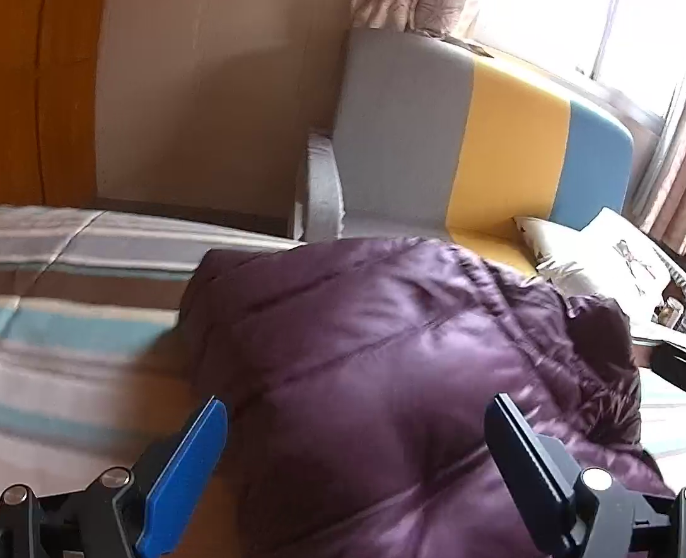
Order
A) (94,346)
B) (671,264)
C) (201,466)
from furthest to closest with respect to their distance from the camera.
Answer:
(671,264) > (94,346) > (201,466)

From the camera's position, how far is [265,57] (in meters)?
1.147

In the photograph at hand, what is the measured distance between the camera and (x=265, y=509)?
0.435 ft

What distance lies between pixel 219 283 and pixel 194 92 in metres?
1.249

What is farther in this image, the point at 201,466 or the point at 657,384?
the point at 657,384

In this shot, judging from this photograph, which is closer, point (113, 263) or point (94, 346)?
point (94, 346)

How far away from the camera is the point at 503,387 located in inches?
6.91

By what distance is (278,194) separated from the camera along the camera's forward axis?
1.426 meters

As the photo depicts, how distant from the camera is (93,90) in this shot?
1.113m

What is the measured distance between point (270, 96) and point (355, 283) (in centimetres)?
122.0

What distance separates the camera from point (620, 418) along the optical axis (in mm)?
191

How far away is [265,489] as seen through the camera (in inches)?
5.42

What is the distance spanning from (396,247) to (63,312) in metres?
0.297

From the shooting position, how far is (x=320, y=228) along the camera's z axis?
639 mm

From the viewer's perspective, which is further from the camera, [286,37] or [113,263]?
[286,37]

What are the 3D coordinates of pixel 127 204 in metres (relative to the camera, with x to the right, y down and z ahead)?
(-0.881, -0.311, 1.383)

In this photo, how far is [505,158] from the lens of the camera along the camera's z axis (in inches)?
41.46

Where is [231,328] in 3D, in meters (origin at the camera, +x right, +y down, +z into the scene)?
(-0.062, 0.027, 0.206)

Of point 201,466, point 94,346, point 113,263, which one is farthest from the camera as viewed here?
point 113,263

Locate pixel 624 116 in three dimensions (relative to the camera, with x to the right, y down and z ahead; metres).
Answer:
(1.203, -0.722, 1.229)

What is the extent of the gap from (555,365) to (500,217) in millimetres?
1015

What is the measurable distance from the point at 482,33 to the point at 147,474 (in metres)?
1.538

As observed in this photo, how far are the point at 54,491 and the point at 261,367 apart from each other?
167mm
